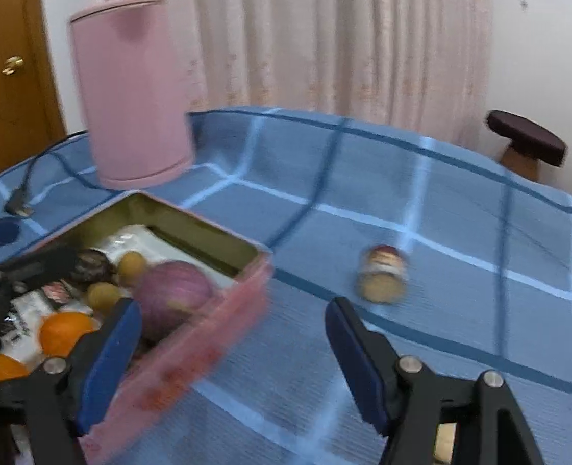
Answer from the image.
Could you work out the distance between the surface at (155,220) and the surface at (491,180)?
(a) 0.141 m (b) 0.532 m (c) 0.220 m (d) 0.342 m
(d) 0.342 m

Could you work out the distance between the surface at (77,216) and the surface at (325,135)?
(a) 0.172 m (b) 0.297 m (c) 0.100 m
(b) 0.297 m

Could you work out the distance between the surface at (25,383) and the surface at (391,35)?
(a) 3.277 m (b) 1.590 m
(b) 1.590 m

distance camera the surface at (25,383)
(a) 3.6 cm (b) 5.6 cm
(b) 5.6 cm

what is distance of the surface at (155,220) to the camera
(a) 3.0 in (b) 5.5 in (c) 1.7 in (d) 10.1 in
(d) 10.1 in

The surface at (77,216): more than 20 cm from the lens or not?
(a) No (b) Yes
(b) Yes

